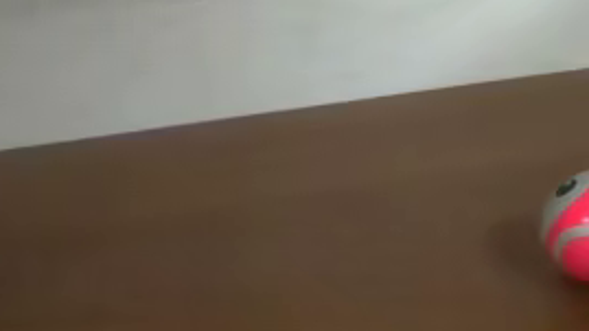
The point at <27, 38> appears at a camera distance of 64 cm.
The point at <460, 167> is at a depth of 49 cm.
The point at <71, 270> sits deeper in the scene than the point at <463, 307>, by 12 cm.
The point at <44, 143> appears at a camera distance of 68 cm.
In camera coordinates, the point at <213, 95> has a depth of 64 cm.
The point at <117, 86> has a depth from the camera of 65 cm.
